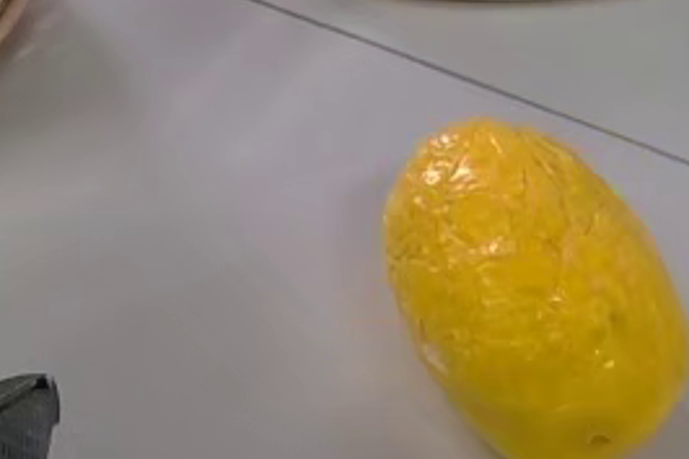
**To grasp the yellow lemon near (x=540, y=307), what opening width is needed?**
Approximately 4.6 cm.

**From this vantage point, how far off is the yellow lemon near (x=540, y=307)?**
Around 16.4 cm.

